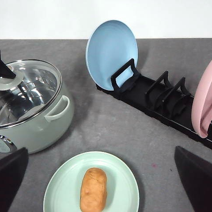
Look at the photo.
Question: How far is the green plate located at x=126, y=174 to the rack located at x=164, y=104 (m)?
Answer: Roughly 0.194 metres.

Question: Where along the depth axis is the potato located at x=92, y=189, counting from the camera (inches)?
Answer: I'd estimate 15.4 inches.

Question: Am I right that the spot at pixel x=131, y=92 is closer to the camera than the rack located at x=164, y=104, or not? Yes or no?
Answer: No.

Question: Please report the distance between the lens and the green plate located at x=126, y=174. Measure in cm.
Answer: That's 44.4 centimetres.

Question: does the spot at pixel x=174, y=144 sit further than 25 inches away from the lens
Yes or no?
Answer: No.

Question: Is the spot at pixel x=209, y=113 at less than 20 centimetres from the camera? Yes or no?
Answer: No.

